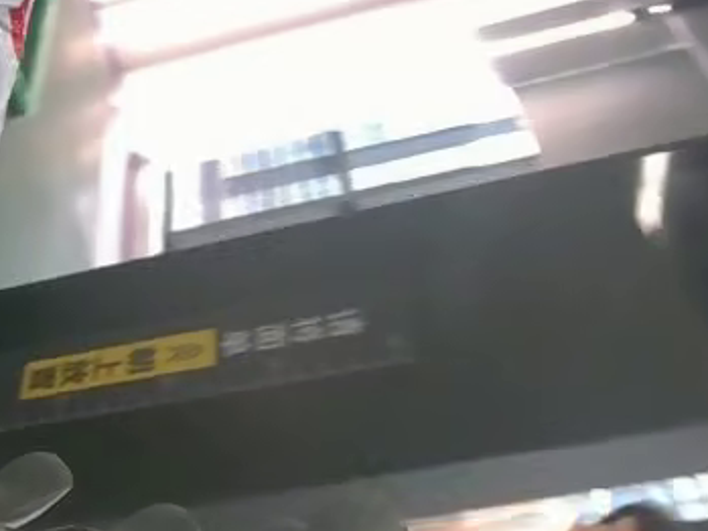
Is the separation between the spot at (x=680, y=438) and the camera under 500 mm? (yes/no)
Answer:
yes
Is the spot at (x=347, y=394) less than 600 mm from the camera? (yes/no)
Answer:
yes
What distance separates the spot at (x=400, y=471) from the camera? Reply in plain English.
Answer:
From where the picture was taken, the spot at (x=400, y=471) is about 344 mm away.
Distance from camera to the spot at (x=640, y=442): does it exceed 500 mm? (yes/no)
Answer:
no
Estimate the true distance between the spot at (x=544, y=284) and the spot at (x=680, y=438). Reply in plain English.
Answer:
Measured in 3D, the distance from the spot at (x=544, y=284) to the spot at (x=680, y=438) is 83 mm.
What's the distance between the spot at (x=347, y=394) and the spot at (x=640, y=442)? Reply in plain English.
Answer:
A straight line from the spot at (x=347, y=394) to the spot at (x=640, y=442) would be 109 mm long.
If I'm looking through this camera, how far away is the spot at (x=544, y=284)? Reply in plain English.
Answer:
The spot at (x=544, y=284) is at a depth of 392 mm.
